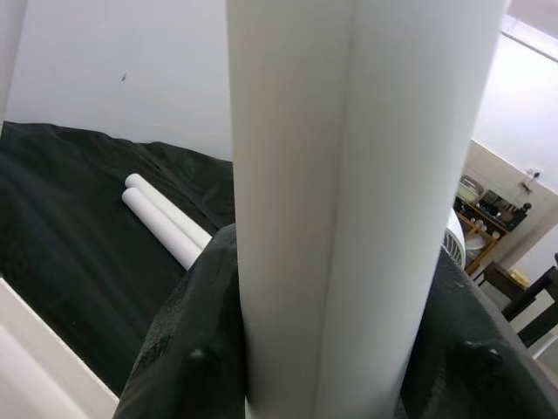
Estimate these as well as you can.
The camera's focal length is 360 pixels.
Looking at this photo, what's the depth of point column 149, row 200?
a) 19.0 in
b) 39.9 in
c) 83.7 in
a)
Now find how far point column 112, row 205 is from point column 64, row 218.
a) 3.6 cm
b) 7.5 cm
b)
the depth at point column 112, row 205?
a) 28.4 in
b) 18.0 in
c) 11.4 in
b)
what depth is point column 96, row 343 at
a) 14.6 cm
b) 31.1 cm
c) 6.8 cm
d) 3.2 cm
b)
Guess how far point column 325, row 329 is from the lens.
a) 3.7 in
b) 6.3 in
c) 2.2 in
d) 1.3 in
c)
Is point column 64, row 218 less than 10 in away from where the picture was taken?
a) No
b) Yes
a)
